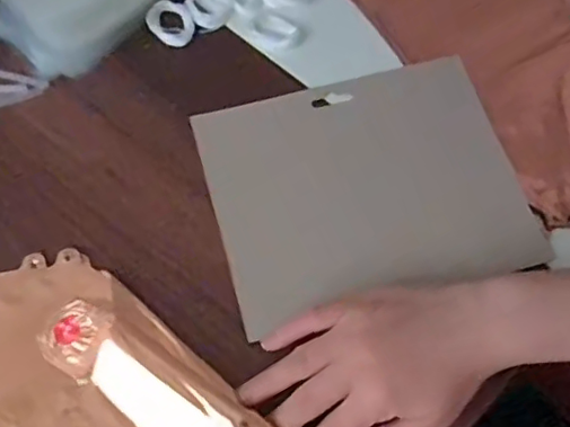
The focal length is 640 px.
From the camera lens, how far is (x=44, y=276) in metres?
0.39

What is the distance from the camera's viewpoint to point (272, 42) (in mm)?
470

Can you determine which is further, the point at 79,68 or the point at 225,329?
the point at 79,68

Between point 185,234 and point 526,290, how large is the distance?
209mm

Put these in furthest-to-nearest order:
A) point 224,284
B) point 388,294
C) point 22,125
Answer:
point 22,125 > point 224,284 > point 388,294

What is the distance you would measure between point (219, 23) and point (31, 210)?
0.19 meters

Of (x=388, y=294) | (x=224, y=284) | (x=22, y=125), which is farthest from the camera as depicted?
(x=22, y=125)

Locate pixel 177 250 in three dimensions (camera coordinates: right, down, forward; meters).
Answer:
(-0.068, 0.025, 0.409)

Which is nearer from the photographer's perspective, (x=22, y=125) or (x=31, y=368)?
(x=31, y=368)

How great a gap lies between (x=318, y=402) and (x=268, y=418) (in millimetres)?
30

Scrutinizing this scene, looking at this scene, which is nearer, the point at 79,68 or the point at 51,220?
the point at 51,220

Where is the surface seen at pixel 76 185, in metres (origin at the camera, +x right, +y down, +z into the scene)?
(-0.138, -0.017, 0.434)

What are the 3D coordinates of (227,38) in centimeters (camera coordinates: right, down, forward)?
(-4.1, -12.4, 47.6)

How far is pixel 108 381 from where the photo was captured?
0.35m

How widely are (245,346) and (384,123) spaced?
0.18 metres

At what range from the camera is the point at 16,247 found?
0.41 metres

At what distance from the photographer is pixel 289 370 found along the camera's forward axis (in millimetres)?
345

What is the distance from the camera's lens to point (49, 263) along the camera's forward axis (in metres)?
0.40

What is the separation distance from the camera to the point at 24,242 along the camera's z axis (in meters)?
0.41

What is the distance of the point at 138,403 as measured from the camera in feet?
1.14

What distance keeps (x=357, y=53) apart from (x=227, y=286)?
194 mm

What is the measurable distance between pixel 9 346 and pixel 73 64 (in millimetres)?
202

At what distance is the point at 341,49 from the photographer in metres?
0.47
